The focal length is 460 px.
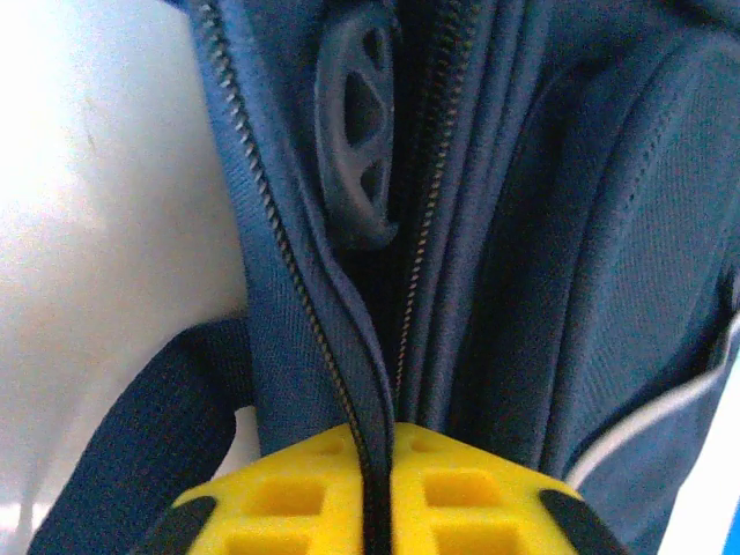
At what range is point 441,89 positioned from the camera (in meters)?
0.080

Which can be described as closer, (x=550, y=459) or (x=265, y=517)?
(x=265, y=517)

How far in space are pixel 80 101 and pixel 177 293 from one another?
0.039 metres

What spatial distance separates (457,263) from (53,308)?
7.5cm

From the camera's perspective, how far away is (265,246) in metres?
0.078

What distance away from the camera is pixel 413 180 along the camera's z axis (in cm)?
8.6

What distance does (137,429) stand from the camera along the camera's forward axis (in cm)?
8.5

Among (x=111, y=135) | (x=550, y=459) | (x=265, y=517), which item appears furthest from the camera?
(x=550, y=459)

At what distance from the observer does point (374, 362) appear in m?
0.073

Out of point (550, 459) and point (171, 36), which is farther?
point (550, 459)

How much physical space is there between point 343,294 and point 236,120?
0.097 feet

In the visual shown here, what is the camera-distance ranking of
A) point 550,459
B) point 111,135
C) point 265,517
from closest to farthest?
point 265,517 → point 111,135 → point 550,459

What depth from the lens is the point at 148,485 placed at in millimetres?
84

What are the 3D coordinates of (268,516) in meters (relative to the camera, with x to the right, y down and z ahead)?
(-0.014, 0.032, 0.061)

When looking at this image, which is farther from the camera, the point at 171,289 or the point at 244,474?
the point at 171,289

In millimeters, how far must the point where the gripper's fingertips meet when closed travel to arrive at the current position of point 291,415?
20

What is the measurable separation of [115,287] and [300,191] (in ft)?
0.147

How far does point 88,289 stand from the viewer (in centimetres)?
8.3

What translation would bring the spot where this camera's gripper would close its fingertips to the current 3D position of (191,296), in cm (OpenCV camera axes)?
(-4.0, -3.1, 0.4)

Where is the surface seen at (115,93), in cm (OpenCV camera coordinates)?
(-4.4, -3.2, 7.8)

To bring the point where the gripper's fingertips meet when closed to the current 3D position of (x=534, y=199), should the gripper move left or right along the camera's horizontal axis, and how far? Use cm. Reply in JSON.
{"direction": "right", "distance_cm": 4.0}

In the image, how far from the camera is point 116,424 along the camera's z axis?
0.279ft

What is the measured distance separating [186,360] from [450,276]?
5.7 cm

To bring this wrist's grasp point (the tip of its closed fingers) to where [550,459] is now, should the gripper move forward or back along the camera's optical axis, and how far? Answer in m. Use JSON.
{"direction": "forward", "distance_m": 0.026}

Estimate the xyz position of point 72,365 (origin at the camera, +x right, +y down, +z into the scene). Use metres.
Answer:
(-0.056, 0.017, 0.084)

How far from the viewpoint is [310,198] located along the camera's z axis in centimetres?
6.9
